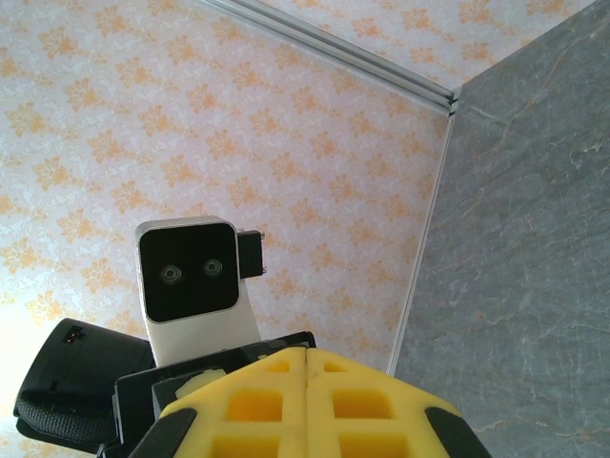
Say how far the surface at <424, 295> is from the surface at <58, 55>. Answer in centimeters. Format: JSON
Answer:
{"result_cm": 74.7}
Which of the two, the surface at <538, 325> or the surface at <339, 395>, is further from the camera? Format: JSON
Answer:
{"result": "surface at <538, 325>"}
does the surface at <460, 143> sit further than 100 centimetres away from the lens
Format: JSON
Answer:
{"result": false}
So which is further, the surface at <424, 295> or the surface at <524, 209>? Format: JSON
Answer:
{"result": "surface at <424, 295>"}
What's the depth to the surface at <28, 351> (centimeters)? Format: JSON
Answer:
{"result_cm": 59.7}
